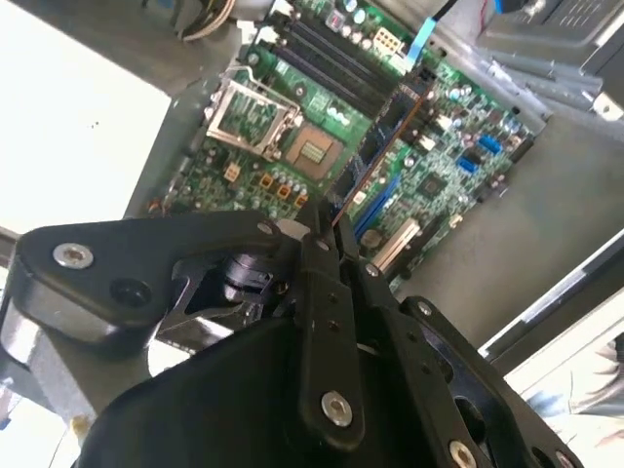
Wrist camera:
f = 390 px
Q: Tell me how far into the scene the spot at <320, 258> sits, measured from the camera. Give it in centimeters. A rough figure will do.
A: 11 cm
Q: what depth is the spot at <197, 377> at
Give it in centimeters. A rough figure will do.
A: 6 cm
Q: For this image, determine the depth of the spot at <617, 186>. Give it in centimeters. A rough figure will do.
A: 25 cm
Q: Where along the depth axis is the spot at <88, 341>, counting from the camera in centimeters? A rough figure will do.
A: 7 cm
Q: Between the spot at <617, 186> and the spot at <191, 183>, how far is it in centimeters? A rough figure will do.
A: 33 cm
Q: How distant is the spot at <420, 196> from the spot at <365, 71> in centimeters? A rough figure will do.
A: 13 cm
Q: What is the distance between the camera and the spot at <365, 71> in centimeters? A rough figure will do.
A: 30 cm
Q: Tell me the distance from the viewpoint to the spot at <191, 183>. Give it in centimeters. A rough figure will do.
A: 35 cm
